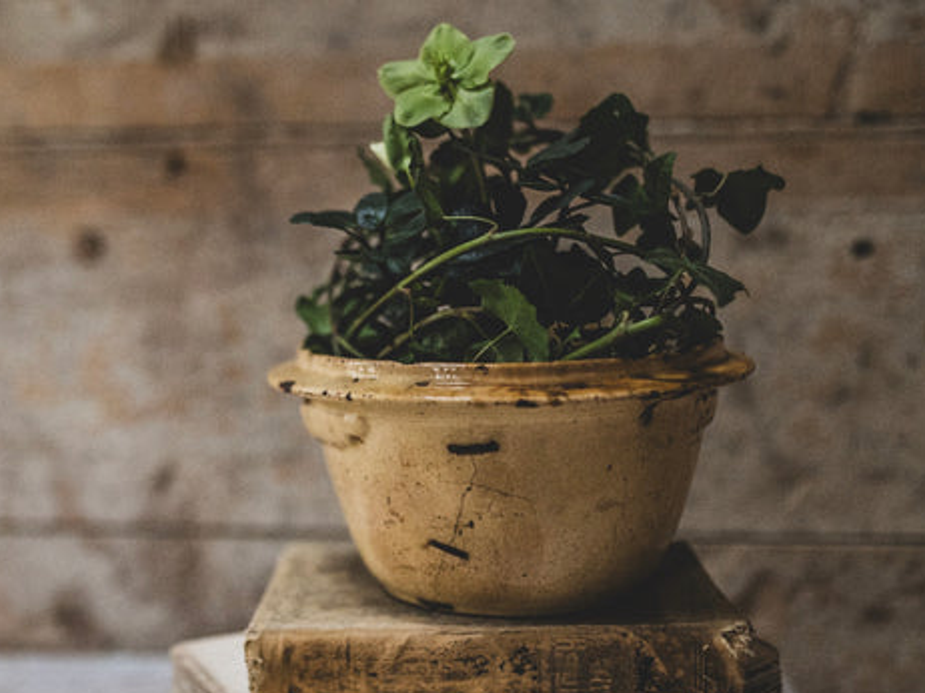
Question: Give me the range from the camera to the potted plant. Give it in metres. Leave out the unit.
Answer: 0.570

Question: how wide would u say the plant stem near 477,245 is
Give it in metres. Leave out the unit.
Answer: 0.004

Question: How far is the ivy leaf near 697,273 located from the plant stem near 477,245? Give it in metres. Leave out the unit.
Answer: 0.084

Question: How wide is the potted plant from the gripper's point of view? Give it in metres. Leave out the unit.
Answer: 0.175

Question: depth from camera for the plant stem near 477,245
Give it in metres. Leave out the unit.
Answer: 0.576

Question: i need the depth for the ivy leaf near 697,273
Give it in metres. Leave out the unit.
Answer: 0.558

